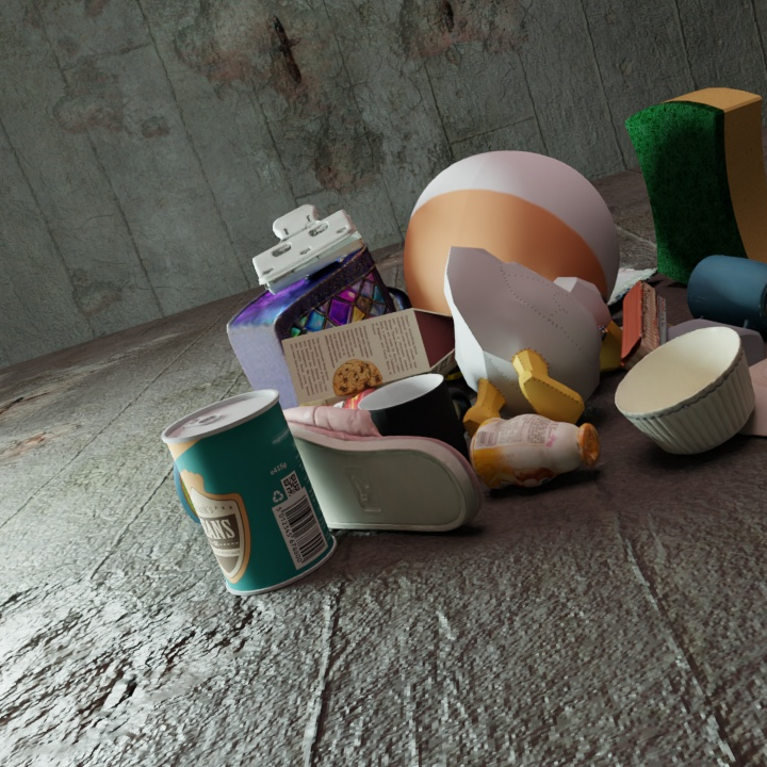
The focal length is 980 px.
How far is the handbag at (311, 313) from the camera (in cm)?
119.6
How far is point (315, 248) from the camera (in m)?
1.109
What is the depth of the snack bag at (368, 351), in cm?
104.5
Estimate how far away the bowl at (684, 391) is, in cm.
81.5
